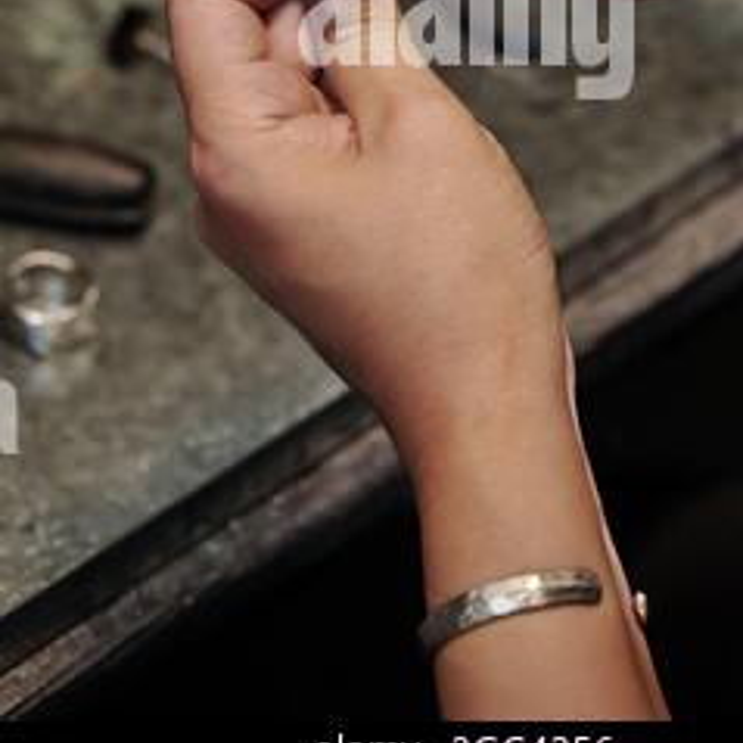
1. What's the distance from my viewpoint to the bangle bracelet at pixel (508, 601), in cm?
About 74.2 centimetres.
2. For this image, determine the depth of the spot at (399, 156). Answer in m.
About 0.785 metres.
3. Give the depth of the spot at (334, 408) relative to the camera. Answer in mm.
About 951 millimetres.
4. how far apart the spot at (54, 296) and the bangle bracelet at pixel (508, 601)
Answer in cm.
About 26.9 centimetres.
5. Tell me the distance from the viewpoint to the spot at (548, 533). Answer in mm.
About 750 millimetres.
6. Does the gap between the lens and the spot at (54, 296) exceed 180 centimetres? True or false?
False.
